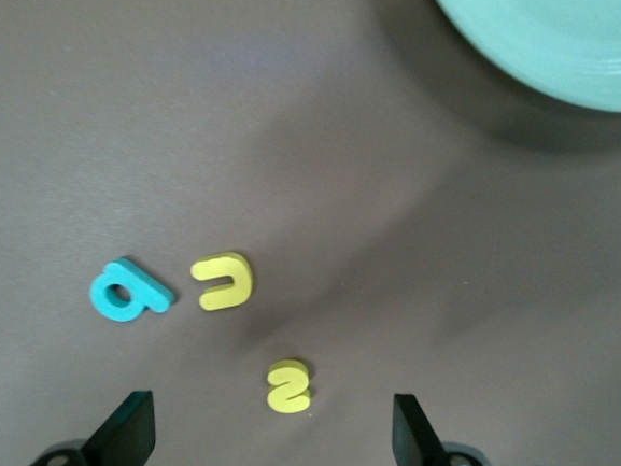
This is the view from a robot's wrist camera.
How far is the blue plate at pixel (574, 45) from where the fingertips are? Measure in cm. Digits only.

18.6

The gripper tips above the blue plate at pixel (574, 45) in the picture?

no

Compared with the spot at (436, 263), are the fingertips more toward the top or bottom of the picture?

bottom

